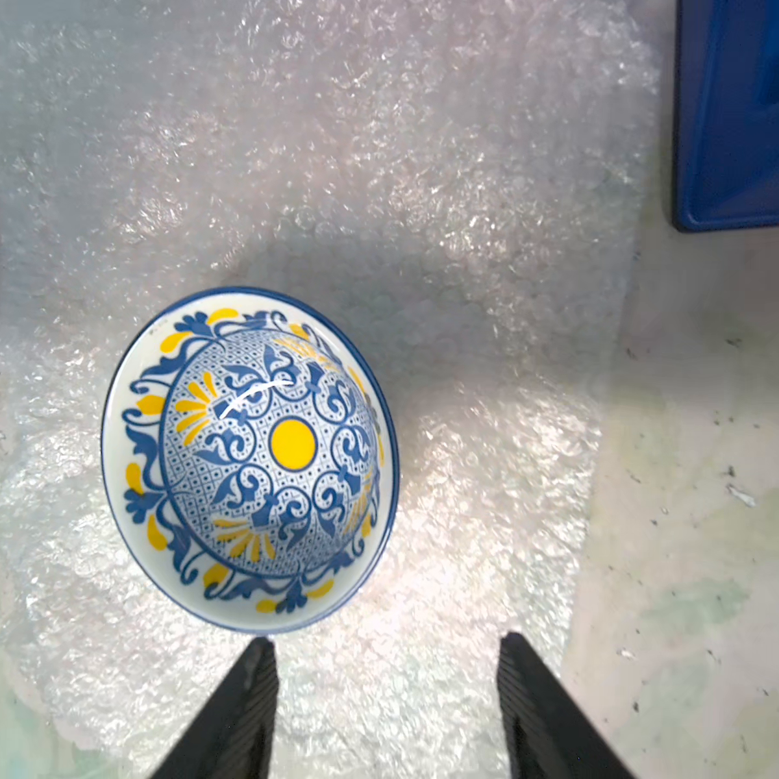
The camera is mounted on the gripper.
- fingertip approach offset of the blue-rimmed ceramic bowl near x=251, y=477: 10cm
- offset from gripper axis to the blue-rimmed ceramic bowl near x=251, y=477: Left: 6cm / down: 3cm
